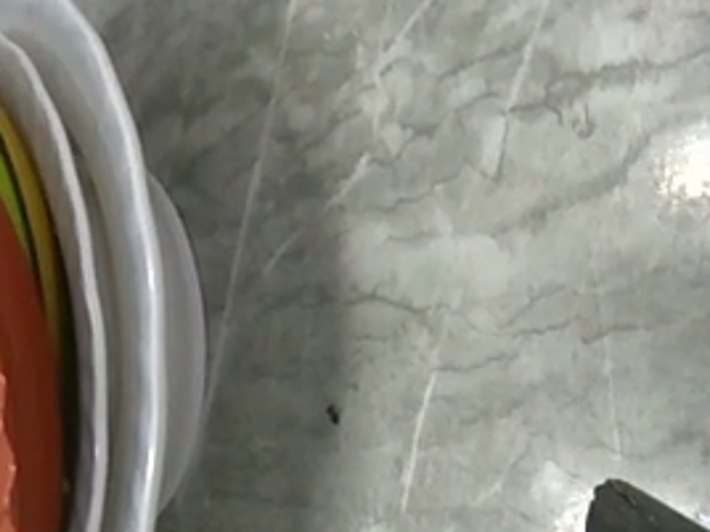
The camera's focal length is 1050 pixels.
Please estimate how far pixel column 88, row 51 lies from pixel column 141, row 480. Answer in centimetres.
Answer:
approx. 9.9cm
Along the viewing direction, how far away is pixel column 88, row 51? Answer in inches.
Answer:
approx. 9.5in
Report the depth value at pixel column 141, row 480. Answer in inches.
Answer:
approx. 8.6in
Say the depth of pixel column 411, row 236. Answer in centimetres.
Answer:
approx. 21.7cm
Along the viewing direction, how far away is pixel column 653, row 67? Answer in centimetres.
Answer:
approx. 17.5cm
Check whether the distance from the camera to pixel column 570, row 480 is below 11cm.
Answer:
no
